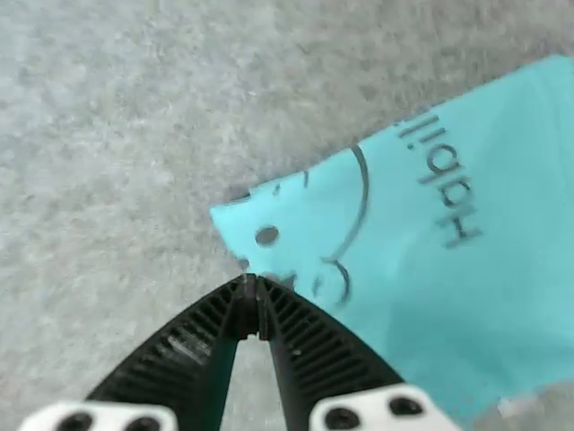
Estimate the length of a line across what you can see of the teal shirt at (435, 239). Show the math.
Physical span: about 12.8 cm
Edge pixels: (387, 128), (504, 396)
Span in the image = sqrt((504 - 387)^2 + (396 - 128)^2) = 292 px
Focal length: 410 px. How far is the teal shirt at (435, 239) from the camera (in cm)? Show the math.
Depth = focal length * physical span / span in the image = 410 * 12.8 / 292 = 18.0 cm
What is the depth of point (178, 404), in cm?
7.9
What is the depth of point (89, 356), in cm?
20.8
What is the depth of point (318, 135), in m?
0.19
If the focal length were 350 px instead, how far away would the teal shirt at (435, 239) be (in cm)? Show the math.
Depth = focal length * physical span / span in the image = 350 * 12.8 / 292 = 15.3 cm
